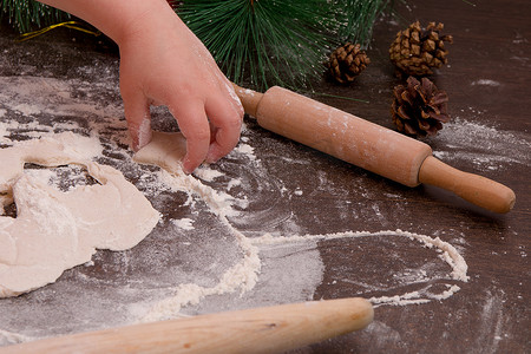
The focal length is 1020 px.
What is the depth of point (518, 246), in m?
0.761
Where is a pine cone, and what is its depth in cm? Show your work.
Location: (419, 48)
Edges: (392, 61), (451, 35)
Apparent span = √((451 − 392)² + (61 − 35)²) = 64 px
Physical span ≈ 6.0 cm
Depth = focal length × physical span ÷ apparent span = 1020 × 6.0 ÷ 64 = 95.6 cm
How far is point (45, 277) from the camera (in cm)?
69.3
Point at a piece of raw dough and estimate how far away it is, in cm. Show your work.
Location: (164, 151)
Edges: (133, 156), (185, 149)
Apparent span = √((185 − 133)² + (156 − 149)²) = 52 px
Physical span ≈ 4.1 cm
Depth = focal length × physical span ÷ apparent span = 1020 × 4.1 ÷ 52 = 80.4 cm
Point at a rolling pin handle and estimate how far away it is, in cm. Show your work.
Location: (467, 185)
Edges: (420, 166), (513, 204)
Apparent span = √((513 − 420)² + (204 − 166)²) = 100 px
Physical span ≈ 7.7 cm
Depth = focal length × physical span ÷ apparent span = 1020 × 7.7 ÷ 100 = 78.5 cm
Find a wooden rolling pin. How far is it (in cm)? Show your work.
Location: (367, 146)
Edges: (235, 87), (513, 203)
Apparent span = √((513 − 235)² + (203 − 87)²) = 301 px
Physical span ≈ 23.9 cm
Depth = focal length × physical span ÷ apparent span = 1020 × 23.9 ÷ 301 = 81.0 cm
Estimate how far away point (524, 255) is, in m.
0.752
